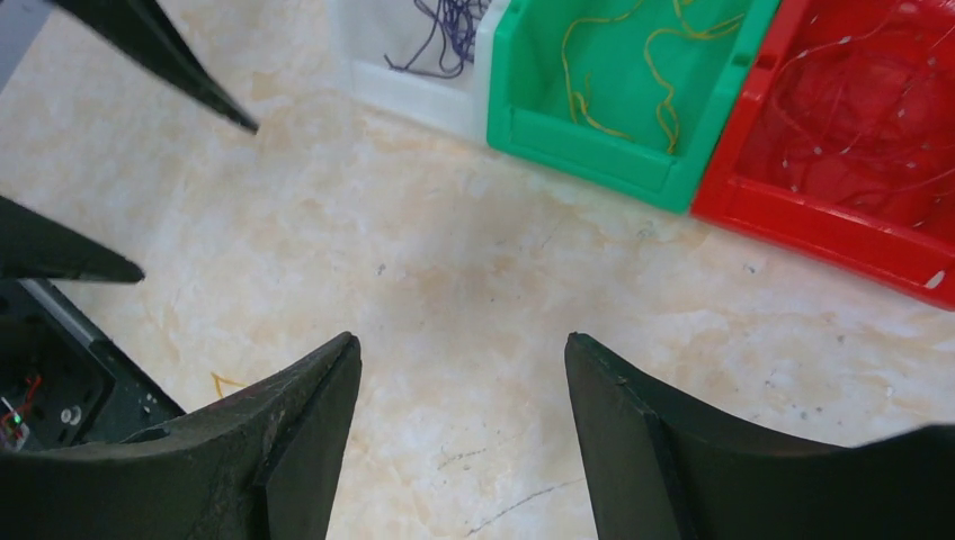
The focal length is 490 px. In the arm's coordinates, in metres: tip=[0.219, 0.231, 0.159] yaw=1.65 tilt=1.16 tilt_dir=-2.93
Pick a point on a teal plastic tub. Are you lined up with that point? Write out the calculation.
Teal plastic tub: at (648, 168)
Spot straight below the gripper: (544, 374)
Error right in the image ~ 0.065 m
Error up in the image ~ 0.099 m
Image right, in the arm's axes = (cos(yaw), sin(yaw)) = (cos(1.65), sin(1.65)) = (-0.079, 0.997)
Image up, in the arm's axes = (-sin(yaw), cos(yaw)) = (-0.997, -0.079)
Move = error right * image right + error up * image up = 0.065 * (-0.079, 0.997) + 0.099 * (-0.997, -0.079) = (-0.104, 0.057) m
Goal = tip + move = (0.219, 0.231) + (-0.104, 0.057) = (0.115, 0.288) m
Length of the move = sqrt((-0.104)**2 + 0.057**2) = 0.119 m
Lined up (within 0.02 m)? 0.119 >= 0.02, so no
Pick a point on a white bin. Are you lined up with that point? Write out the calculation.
White bin: at (380, 27)
Spot straight below the gripper: (544, 374)
Error right in the image ~ -0.093 m
Error up in the image ~ 0.226 m
Image right, in the arm's axes = (cos(yaw), sin(yaw)) = (cos(1.65), sin(1.65)) = (-0.079, 0.997)
Image up, in the arm's axes = (-sin(yaw), cos(yaw)) = (-0.997, -0.079)
Move = error right * image right + error up * image up = -0.093 * (-0.079, 0.997) + 0.226 * (-0.997, -0.079) = (-0.218, -0.111) m
Goal = tip + move = (0.219, 0.231) + (-0.218, -0.111) = (0.001, 0.120) m
Length of the move = sqrt((-0.218)**2 + (-0.111)**2) = 0.245 m
Lined up (within 0.02 m)? 0.245 >= 0.02, so no
